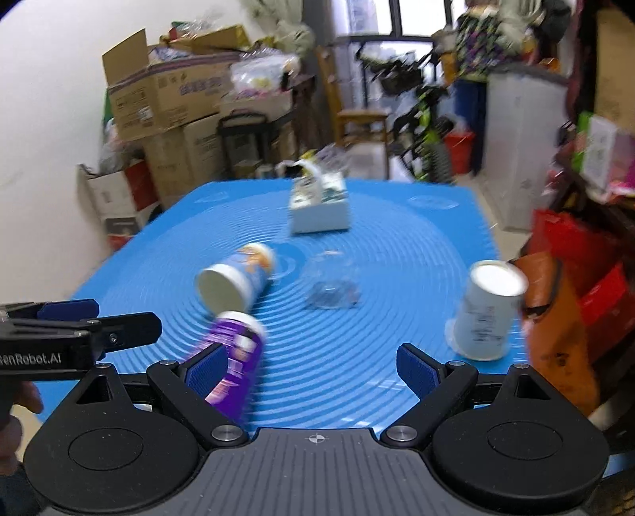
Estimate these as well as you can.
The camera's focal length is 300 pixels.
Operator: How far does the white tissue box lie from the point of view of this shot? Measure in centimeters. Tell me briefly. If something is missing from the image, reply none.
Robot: Looks like 41.5 centimetres.
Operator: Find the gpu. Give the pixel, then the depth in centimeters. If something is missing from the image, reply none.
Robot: none
